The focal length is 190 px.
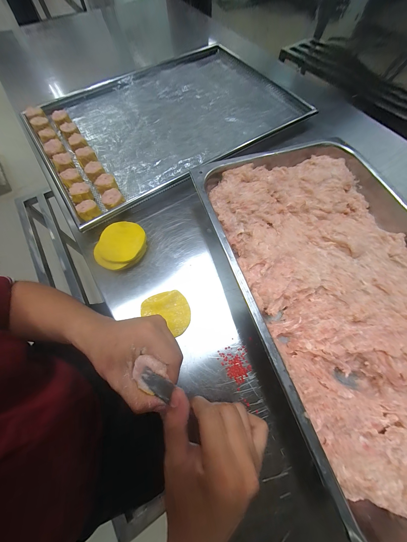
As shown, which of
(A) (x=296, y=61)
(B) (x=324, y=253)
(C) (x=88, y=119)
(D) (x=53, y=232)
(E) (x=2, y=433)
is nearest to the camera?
(E) (x=2, y=433)

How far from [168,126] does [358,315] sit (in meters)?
0.58

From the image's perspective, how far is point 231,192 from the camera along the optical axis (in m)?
0.32

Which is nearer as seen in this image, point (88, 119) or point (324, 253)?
point (324, 253)

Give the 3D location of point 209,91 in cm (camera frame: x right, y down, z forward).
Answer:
(1.8, -51.0, 53.0)

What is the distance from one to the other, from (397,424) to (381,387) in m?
0.04

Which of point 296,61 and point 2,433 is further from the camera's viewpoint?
point 296,61

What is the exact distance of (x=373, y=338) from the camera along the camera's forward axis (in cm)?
25.1

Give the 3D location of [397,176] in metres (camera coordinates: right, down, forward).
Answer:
(0.453, -0.220, 0.435)

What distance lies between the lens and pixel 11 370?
0.22 metres

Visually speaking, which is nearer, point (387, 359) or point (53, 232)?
point (387, 359)

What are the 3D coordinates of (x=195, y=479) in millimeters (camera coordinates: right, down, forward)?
(-6, 165, 148)

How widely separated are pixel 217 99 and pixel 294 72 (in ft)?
3.59

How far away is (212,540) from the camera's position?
0.15 metres

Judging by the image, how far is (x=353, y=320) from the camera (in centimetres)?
26.5

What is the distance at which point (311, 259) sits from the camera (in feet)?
0.96

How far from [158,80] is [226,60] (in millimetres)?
228

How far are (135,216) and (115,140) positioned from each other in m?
0.25

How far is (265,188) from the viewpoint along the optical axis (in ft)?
1.08

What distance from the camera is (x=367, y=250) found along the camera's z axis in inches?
11.48

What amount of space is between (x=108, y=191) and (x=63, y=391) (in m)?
0.33

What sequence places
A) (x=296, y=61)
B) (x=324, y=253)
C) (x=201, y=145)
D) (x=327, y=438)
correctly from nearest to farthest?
(x=327, y=438) → (x=324, y=253) → (x=201, y=145) → (x=296, y=61)

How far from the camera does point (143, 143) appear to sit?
0.46m
